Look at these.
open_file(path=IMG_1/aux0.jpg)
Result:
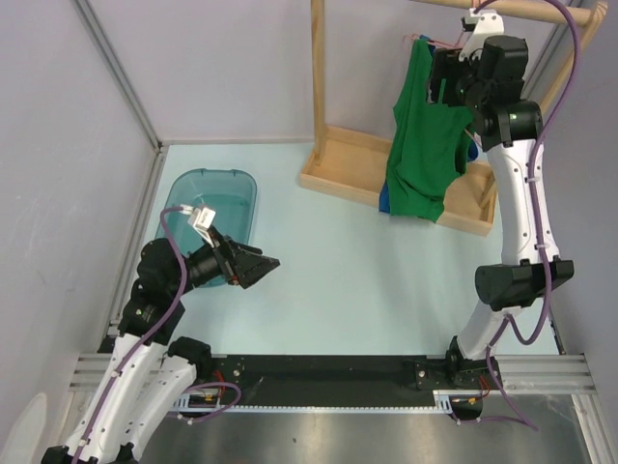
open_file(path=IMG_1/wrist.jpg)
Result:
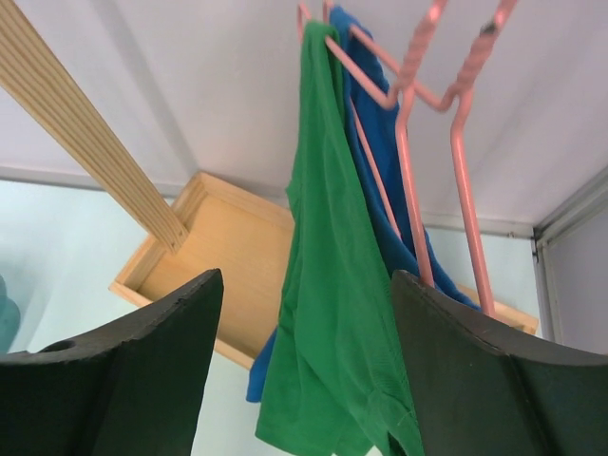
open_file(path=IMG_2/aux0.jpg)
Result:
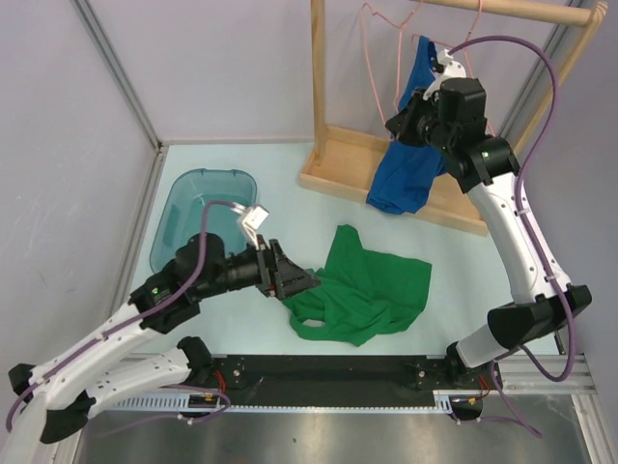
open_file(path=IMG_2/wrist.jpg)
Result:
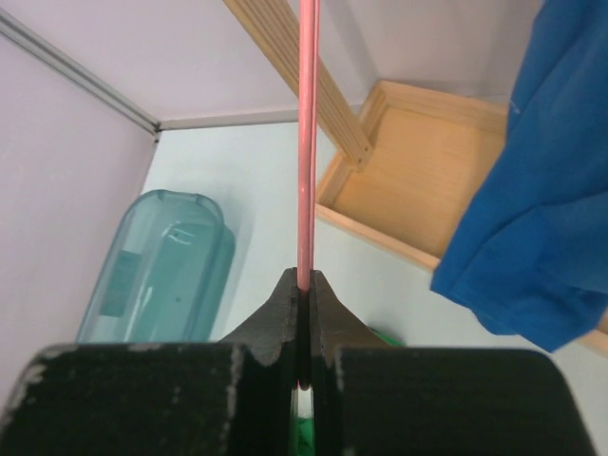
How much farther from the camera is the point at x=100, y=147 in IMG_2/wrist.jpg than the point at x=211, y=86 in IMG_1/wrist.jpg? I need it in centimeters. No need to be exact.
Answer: 36 cm
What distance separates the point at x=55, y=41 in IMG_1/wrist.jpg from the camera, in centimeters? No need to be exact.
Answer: 43 cm
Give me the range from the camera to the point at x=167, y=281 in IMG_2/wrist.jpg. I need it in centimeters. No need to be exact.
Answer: 71 cm
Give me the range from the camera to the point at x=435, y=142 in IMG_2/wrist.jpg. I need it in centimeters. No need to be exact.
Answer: 56 cm
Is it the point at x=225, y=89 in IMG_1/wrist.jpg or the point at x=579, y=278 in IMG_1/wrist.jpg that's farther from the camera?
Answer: The point at x=579, y=278 in IMG_1/wrist.jpg
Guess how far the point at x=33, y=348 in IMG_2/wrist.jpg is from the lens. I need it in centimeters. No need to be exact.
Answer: 74 cm
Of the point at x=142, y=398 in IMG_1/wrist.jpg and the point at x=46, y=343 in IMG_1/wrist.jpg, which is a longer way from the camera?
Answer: The point at x=46, y=343 in IMG_1/wrist.jpg
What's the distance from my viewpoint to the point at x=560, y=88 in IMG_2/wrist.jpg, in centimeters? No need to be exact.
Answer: 27 cm
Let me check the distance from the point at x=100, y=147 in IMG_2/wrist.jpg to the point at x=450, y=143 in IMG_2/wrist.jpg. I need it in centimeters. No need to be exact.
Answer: 73 cm
